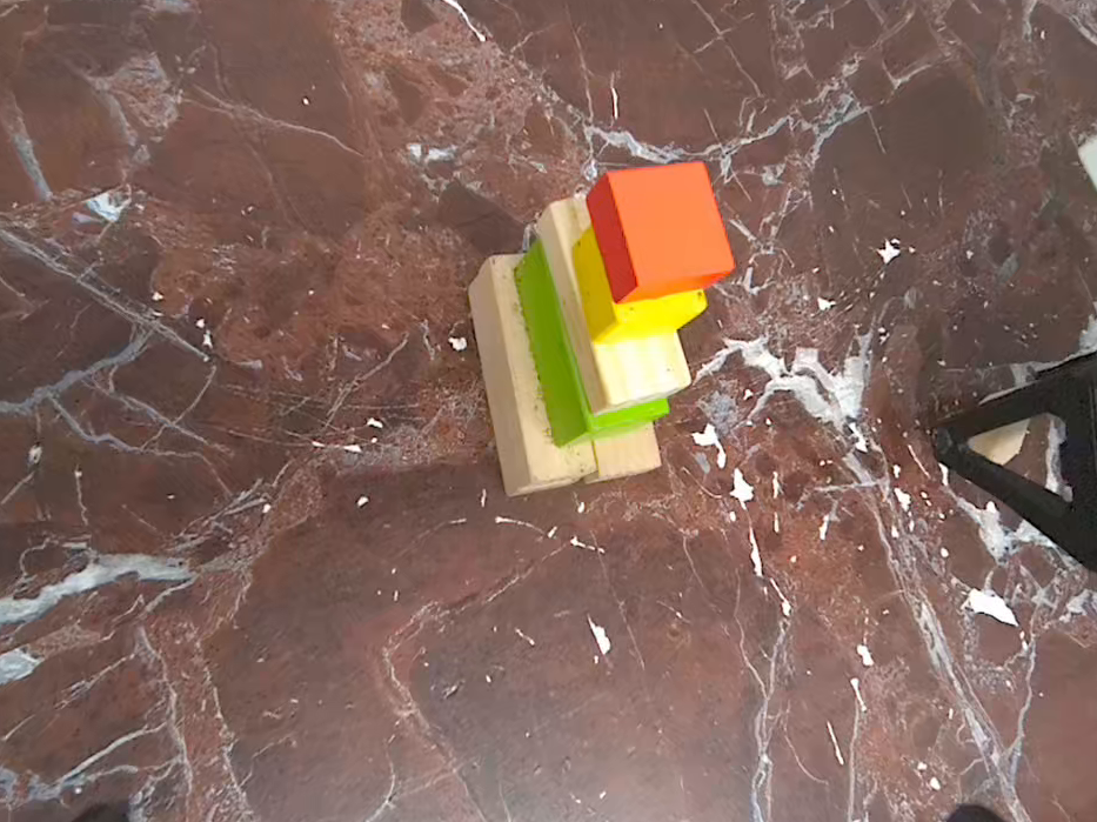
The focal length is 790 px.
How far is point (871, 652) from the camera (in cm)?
32.7
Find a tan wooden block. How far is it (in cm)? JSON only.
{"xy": [540, 463], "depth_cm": 26.5}
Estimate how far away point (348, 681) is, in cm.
25.7
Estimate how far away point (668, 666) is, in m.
0.30
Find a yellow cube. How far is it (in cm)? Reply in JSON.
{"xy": [649, 316], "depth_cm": 21.9}
